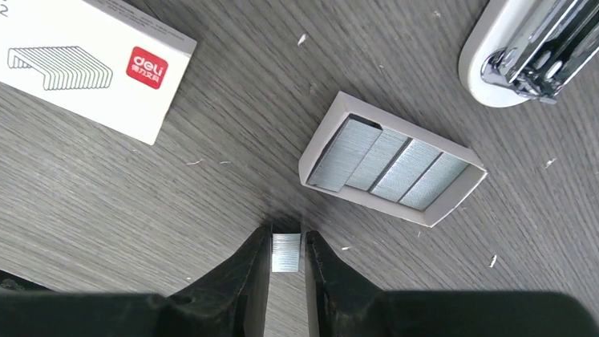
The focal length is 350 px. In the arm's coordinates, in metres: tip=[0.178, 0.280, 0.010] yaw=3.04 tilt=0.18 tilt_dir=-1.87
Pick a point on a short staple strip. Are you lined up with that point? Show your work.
Short staple strip: pixel (286, 252)
Spot straight below the gripper: (285, 232)
Gap right in the image ≈ 0.000 m
Gap up in the image ≈ -0.010 m
Image right, in the arm's axes = (cos(yaw), sin(yaw)) = (cos(3.04), sin(3.04)) = (-0.995, 0.101)
Image up, in the arm's axes = (-sin(yaw), cos(yaw)) = (-0.101, -0.995)
Move = gap right × image right + gap up × image up = 0.000 × (-0.995, 0.101) + (-0.010) × (-0.101, -0.995) = (0.001, 0.010) m
Target = tip + move = (0.178, 0.280) + (0.001, 0.010) = (0.179, 0.290) m
Distance to move = √(0.001² + 0.010²) = 0.010 m
Lined up (within 0.02 m)? 0.010 < 0.02, so yes
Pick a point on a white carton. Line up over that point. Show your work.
White carton: pixel (71, 60)
Spot straight below the gripper: (285, 232)
Gap right in the image ≈ -0.050 m
Gap up in the image ≈ 0.080 m
Image right, in the arm's axes = (cos(yaw), sin(yaw)) = (cos(3.04), sin(3.04)) = (-0.995, 0.101)
Image up, in the arm's axes = (-sin(yaw), cos(yaw)) = (-0.101, -0.995)
Move = gap right × image right + gap up × image up = -0.050 × (-0.995, 0.101) + 0.080 × (-0.101, -0.995) = (0.042, -0.085) m
Target = tip + move = (0.178, 0.280) + (0.042, -0.085) = (0.220, 0.195) m
Distance to move = √(0.042² + (-0.085)²) = 0.095 m
Lined up to begin with (within 0.02 m)? 0.095 ≥ 0.02, so no
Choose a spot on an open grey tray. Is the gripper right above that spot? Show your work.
Open grey tray: pixel (323, 144)
Spot straight below the gripper: (285, 232)
Gap right in the image ≈ 0.012 m
Gap up in the image ≈ 0.053 m
Image right, in the arm's axes = (cos(yaw), sin(yaw)) = (cos(3.04), sin(3.04)) = (-0.995, 0.101)
Image up, in the arm's axes = (-sin(yaw), cos(yaw)) = (-0.101, -0.995)
Move = gap right × image right + gap up × image up = 0.012 × (-0.995, 0.101) + 0.053 × (-0.101, -0.995) = (-0.017, -0.052) m
Target = tip + move = (0.178, 0.280) + (-0.017, -0.052) = (0.161, 0.228) m
Distance to move = √((-0.017)² + (-0.052)²) = 0.055 m
Lined up (within 0.02 m)? 0.055 ≥ 0.02, so no
